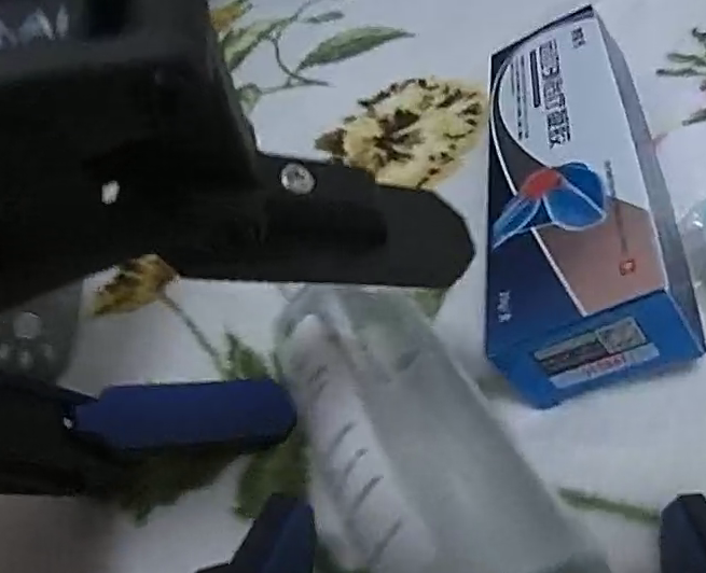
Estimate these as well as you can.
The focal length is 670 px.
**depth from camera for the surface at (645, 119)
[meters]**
Roughly 0.180 m from the viewpoint.

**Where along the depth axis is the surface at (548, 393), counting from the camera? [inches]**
5.6 in or so.

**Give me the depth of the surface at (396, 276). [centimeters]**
The depth is 10.7 cm.

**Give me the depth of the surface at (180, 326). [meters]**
It's roughly 0.215 m from the lens.

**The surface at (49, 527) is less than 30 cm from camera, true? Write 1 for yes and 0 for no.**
1

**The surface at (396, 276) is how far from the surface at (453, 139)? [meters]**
approx 0.146 m

